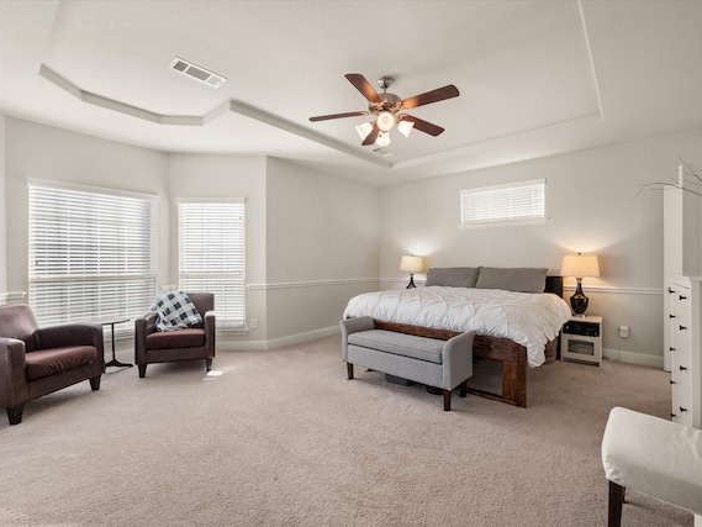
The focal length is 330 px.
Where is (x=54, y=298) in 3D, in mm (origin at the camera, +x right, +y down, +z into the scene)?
(-3355, 392, 3852)

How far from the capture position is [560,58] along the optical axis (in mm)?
2535

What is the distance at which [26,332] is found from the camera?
3.19 m

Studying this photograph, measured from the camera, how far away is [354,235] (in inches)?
244

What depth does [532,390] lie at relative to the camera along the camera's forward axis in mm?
3181

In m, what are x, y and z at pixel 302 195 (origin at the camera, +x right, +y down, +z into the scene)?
(-0.76, -1.08, 5.32)

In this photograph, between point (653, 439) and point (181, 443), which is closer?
point (653, 439)

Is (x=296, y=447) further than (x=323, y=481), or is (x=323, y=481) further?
(x=296, y=447)

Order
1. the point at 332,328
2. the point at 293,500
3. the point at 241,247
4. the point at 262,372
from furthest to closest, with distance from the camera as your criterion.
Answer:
the point at 332,328
the point at 241,247
the point at 262,372
the point at 293,500

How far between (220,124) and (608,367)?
524 cm

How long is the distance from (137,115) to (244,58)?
1.71m

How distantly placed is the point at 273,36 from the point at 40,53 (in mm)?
1729

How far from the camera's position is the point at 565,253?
15.0 ft

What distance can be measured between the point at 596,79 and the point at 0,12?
4172 mm

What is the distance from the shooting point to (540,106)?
10.9 feet

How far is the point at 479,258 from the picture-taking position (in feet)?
17.5

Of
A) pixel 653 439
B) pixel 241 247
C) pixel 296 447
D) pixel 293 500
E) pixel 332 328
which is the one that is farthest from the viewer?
pixel 332 328

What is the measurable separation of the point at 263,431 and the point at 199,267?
3.02 meters

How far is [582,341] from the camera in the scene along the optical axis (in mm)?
4015

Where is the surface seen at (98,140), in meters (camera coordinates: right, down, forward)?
(-3.10, -1.51, 4.15)

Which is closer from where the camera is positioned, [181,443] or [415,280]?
[181,443]

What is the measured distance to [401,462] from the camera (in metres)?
2.08

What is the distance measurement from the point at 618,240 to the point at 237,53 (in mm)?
4736
